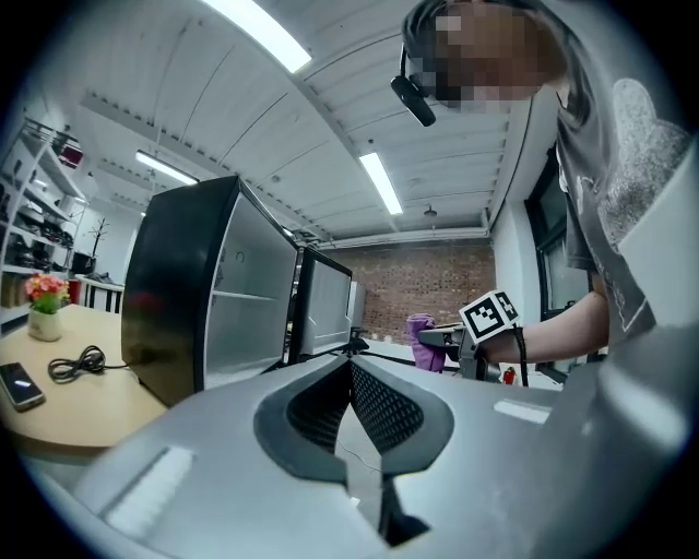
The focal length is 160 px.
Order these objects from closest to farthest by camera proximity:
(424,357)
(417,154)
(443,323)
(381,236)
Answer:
(424,357) → (417,154) → (443,323) → (381,236)

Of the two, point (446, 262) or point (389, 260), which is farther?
point (389, 260)

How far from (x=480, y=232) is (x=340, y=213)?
108.51 inches

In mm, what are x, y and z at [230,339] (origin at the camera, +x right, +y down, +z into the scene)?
(-442, 234, 521)

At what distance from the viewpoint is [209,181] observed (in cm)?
24.6

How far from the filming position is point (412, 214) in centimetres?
299.5

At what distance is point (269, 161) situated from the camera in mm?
1953

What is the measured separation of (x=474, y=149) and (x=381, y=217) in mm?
2078

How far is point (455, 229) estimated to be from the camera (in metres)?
2.793

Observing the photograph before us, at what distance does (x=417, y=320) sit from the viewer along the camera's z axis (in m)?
0.353

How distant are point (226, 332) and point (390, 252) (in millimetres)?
3500

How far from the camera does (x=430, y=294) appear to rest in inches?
119.91

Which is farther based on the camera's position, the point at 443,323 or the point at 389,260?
the point at 389,260

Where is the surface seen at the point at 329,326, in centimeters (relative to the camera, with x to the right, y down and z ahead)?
(-9.3, 24.0, 76.5)

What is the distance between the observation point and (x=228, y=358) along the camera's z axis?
0.436 meters

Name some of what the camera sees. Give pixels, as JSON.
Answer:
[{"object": "flower pot", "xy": [43, 297]}]

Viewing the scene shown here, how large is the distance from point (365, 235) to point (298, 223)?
1.631 m

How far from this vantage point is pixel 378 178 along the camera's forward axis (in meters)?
1.752
